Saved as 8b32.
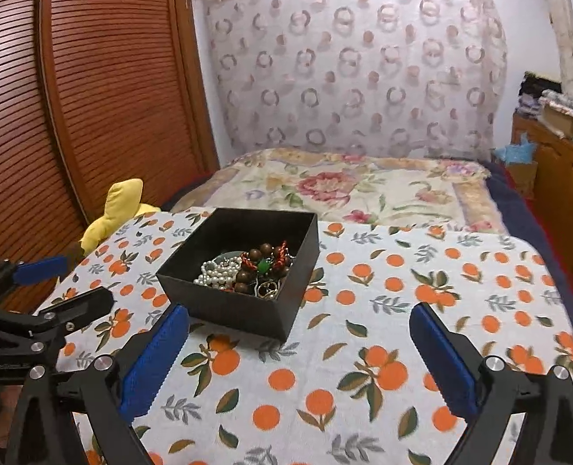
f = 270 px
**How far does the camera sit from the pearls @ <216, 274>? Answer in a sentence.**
The depth of the pearls @ <216, 274> is 290 mm.

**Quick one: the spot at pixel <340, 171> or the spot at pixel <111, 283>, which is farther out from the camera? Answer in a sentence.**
Seen from the camera, of the spot at pixel <111, 283> and the spot at pixel <340, 171> the further one is the spot at pixel <340, 171>.

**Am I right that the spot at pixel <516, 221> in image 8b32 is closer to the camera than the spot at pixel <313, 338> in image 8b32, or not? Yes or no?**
No

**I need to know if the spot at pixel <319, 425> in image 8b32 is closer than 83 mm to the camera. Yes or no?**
No

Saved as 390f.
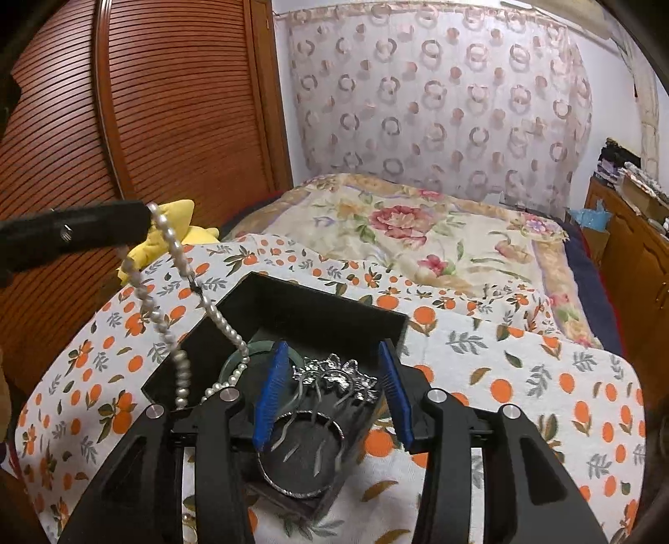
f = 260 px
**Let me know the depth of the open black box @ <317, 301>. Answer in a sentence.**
The distance from the camera to the open black box @ <317, 301> is 179 mm.

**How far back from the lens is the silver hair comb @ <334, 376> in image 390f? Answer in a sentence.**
The camera sees the silver hair comb @ <334, 376> in image 390f at a depth of 181 mm.

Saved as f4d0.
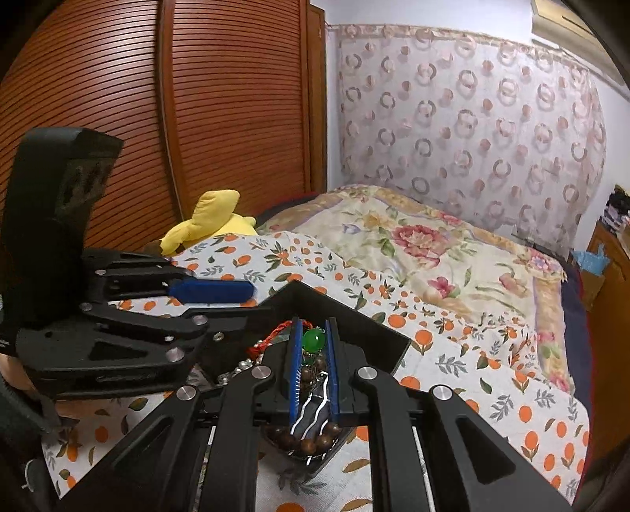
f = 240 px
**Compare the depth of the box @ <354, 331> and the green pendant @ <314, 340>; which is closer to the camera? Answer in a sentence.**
Measured from the camera, the closer of the box @ <354, 331> and the green pendant @ <314, 340> is the green pendant.

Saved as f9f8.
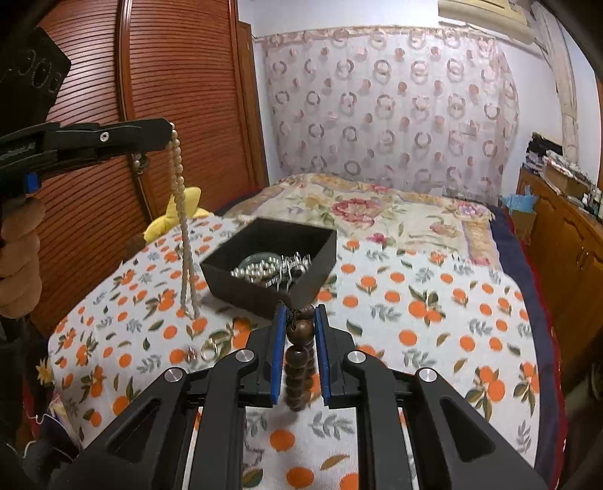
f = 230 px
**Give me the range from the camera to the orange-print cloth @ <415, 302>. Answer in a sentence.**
The distance from the camera to the orange-print cloth @ <415, 302> is 256 mm.

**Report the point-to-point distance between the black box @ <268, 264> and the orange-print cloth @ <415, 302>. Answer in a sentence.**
The segment joining the black box @ <268, 264> and the orange-print cloth @ <415, 302> has a length of 200 mm.

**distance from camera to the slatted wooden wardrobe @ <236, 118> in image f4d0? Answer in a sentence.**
The distance between the lens and the slatted wooden wardrobe @ <236, 118> in image f4d0 is 790 mm.

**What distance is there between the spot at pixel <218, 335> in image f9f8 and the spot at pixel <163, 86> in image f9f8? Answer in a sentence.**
Between the spot at pixel <218, 335> in image f9f8 and the spot at pixel <163, 86> in image f9f8, the distance is 1028 mm.

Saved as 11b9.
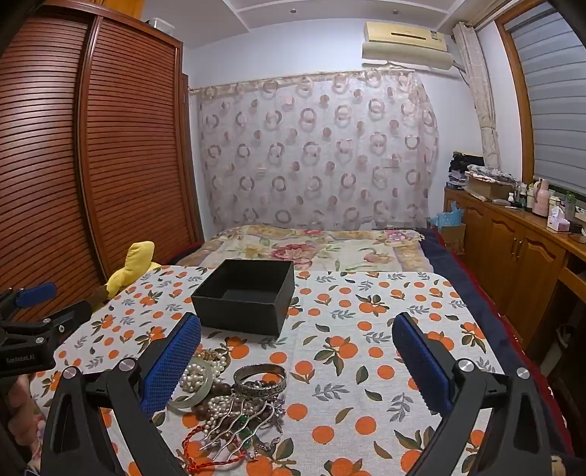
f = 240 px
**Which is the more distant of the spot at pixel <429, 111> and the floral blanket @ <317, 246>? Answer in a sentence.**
In terms of distance to the camera, between the spot at pixel <429, 111> and the floral blanket @ <317, 246> the larger belongs to the spot at pixel <429, 111>.

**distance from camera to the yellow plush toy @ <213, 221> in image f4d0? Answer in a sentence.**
By my estimate, the yellow plush toy @ <213, 221> in image f4d0 is 572 mm from the camera.

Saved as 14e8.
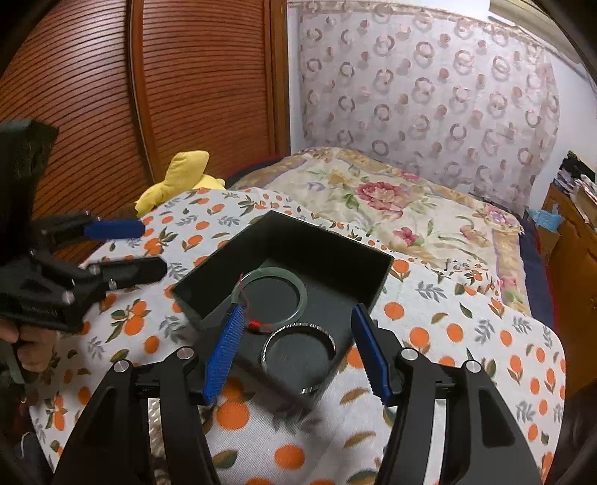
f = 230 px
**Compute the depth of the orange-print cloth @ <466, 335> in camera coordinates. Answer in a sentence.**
Looking through the camera, the orange-print cloth @ <466, 335> is about 171 mm away.

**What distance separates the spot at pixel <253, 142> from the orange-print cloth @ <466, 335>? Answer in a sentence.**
The actual distance between the spot at pixel <253, 142> and the orange-print cloth @ <466, 335> is close to 1188 mm.

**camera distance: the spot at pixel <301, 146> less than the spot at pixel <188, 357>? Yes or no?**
No

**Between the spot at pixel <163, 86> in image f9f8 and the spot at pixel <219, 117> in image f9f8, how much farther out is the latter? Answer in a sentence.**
Seen from the camera, the spot at pixel <219, 117> in image f9f8 lies further off than the spot at pixel <163, 86> in image f9f8 by about 356 mm.

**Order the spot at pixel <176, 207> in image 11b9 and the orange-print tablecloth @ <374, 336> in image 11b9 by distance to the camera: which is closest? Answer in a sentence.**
The spot at pixel <176, 207> in image 11b9 and the orange-print tablecloth @ <374, 336> in image 11b9 differ in depth, and the closer of them is the orange-print tablecloth @ <374, 336> in image 11b9.

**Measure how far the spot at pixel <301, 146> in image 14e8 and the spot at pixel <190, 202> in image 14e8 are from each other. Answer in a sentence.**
The spot at pixel <301, 146> in image 14e8 and the spot at pixel <190, 202> in image 14e8 are 2060 mm apart.

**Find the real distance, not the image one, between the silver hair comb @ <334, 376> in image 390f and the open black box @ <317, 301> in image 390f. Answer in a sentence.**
The distance of the silver hair comb @ <334, 376> in image 390f from the open black box @ <317, 301> in image 390f is about 57 mm.

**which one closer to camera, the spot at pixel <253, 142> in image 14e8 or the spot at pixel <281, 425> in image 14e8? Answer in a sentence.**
When the spot at pixel <253, 142> in image 14e8 and the spot at pixel <281, 425> in image 14e8 are compared by distance to the camera, the closer is the spot at pixel <281, 425> in image 14e8.

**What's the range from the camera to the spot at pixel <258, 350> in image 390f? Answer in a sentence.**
The spot at pixel <258, 350> in image 390f has a depth from the camera of 199 mm.

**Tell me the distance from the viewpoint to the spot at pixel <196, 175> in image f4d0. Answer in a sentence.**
Measured from the camera, the spot at pixel <196, 175> in image f4d0 is 759 mm away.

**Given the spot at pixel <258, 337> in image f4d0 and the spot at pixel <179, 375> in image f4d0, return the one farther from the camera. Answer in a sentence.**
When the spot at pixel <258, 337> in image f4d0 and the spot at pixel <179, 375> in image f4d0 are compared by camera distance, the farther is the spot at pixel <258, 337> in image f4d0.

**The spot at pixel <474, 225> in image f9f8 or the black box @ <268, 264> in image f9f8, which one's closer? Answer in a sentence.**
Between the black box @ <268, 264> in image f9f8 and the spot at pixel <474, 225> in image f9f8, the lens is nearest to the black box @ <268, 264> in image f9f8.

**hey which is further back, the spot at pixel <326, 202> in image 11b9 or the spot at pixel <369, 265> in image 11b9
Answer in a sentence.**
Depth comparison of the spot at pixel <326, 202> in image 11b9 and the spot at pixel <369, 265> in image 11b9: the farther is the spot at pixel <326, 202> in image 11b9.

